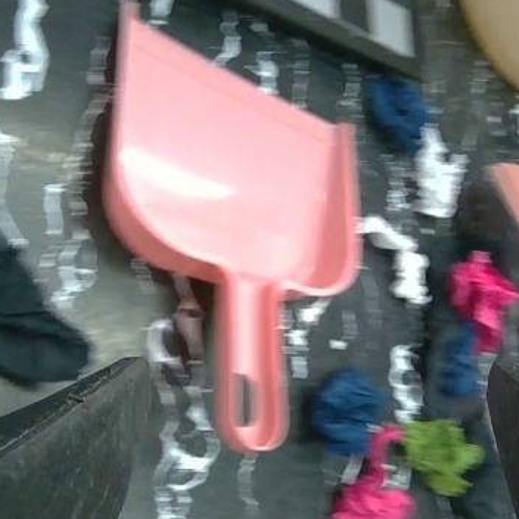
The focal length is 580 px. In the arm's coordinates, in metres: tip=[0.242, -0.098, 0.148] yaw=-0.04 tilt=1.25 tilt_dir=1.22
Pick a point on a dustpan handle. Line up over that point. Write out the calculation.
Dustpan handle: at (249, 350)
Spot straight below the gripper: (103, 401)
Offset right in the picture ≈ 0.049 m
Offset up in the picture ≈ 0.024 m
Picture right, in the arm's axes = (cos(yaw), sin(yaw)) = (cos(-0.04), sin(-0.04)) = (0.999, -0.040)
Picture up, in the arm's axes = (-sin(yaw), cos(yaw)) = (0.040, 0.999)
Move = offset right * picture right + offset up * picture up = 0.049 * (0.999, -0.040) + 0.024 * (0.040, 0.999) = (0.050, 0.022) m
Goal = tip + move = (0.242, -0.098) + (0.050, 0.022) = (0.292, -0.076) m
Distance to move = sqrt(0.050^2 + 0.022^2) = 0.055 m
Lined up to begin with (within 0.02 m)? 0.055 >= 0.02, so no
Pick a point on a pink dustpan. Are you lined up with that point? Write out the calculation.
Pink dustpan: at (233, 193)
Spot straight below the gripper: (103, 401)
Offset right in the picture ≈ 0.057 m
Offset up in the picture ≈ 0.111 m
Picture right, in the arm's axes = (cos(yaw), sin(yaw)) = (cos(-0.04), sin(-0.04)) = (0.999, -0.040)
Picture up, in the arm's axes = (-sin(yaw), cos(yaw)) = (0.040, 0.999)
Move = offset right * picture right + offset up * picture up = 0.057 * (0.999, -0.040) + 0.111 * (0.040, 0.999) = (0.061, 0.109) m
Goal = tip + move = (0.242, -0.098) + (0.061, 0.109) = (0.303, 0.011) m
Distance to move = sqrt(0.061^2 + 0.109^2) = 0.125 m
Lined up (within 0.02 m)? 0.125 >= 0.02, so no
